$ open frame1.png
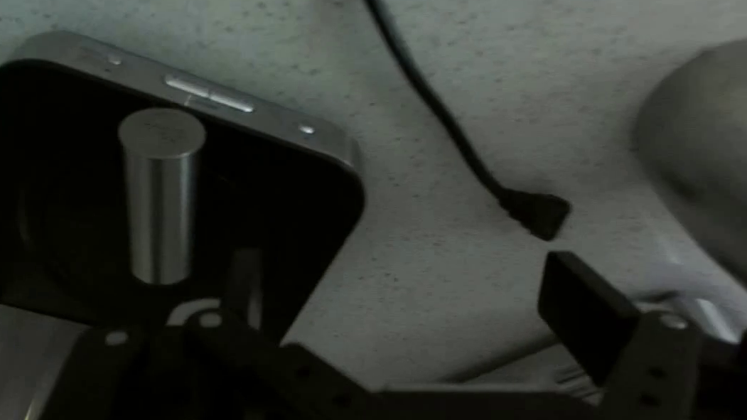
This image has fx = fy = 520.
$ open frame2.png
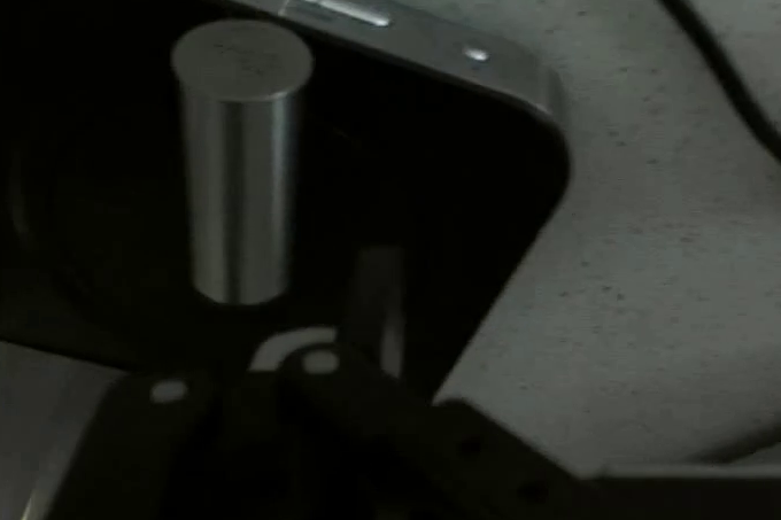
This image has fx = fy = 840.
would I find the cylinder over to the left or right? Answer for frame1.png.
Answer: left
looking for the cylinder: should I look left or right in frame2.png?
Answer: left
